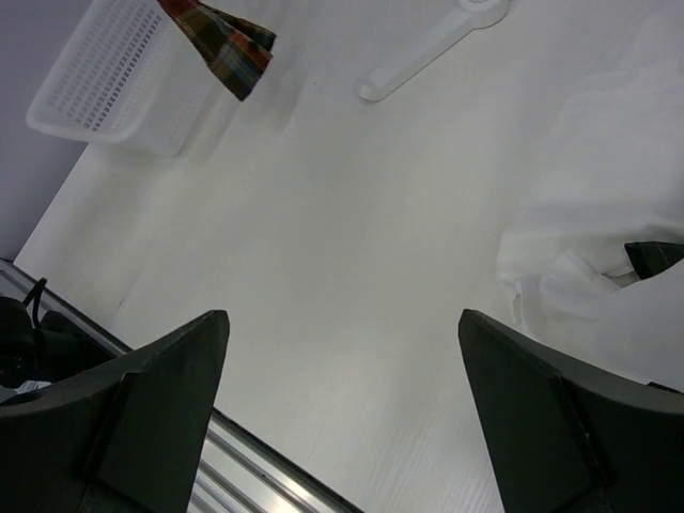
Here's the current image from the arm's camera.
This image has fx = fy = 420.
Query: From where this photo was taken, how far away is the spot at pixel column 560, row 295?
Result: 29.7 centimeters or so.
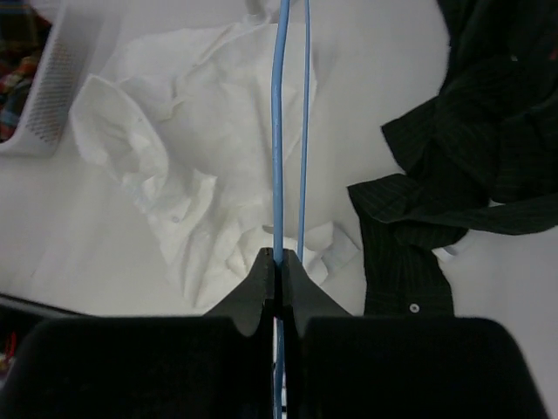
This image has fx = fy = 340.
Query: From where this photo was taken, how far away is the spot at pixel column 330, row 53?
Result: 60.3 centimeters or so.
